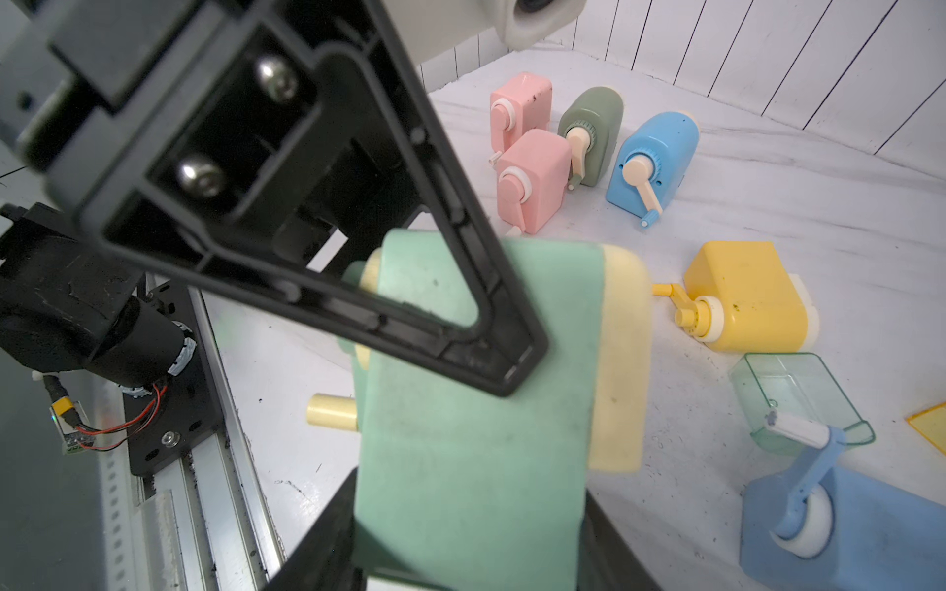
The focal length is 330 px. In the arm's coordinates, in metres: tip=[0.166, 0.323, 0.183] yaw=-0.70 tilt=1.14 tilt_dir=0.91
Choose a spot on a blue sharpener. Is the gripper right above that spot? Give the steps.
Blue sharpener: pixel (655, 154)
Where the gripper would land: (461, 484)
Gap right in the picture ~ 0.178 m
Gap up in the picture ~ 0.275 m
Picture right, in the arm's axes = (cos(yaw), sin(yaw)) = (cos(-0.70), sin(-0.70)) = (0.765, -0.644)
Picture up, in the arm's axes = (-sin(yaw), cos(yaw)) = (0.644, 0.765)
Move = gap right * picture right + gap up * picture up = 0.178 * (0.765, -0.644) + 0.275 * (0.644, 0.765) = (0.313, 0.096) m
Goal = tip + move = (0.166, 0.323) + (0.313, 0.096) = (0.479, 0.419) m
Length of the move = sqrt(0.313**2 + 0.096**2) = 0.327 m
Lined up (within 0.02 m)? 0.327 >= 0.02, so no
